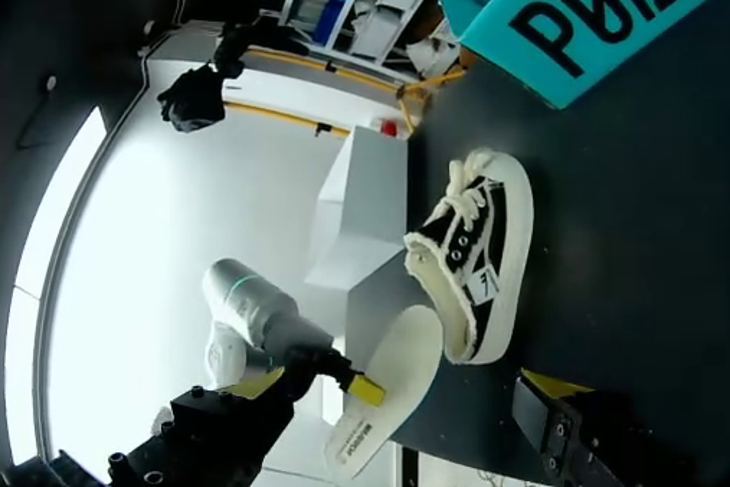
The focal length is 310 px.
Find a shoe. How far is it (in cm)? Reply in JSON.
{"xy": [477, 262], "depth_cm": 30.9}
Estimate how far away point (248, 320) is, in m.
0.382
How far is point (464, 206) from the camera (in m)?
0.317
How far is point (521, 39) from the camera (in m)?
0.212
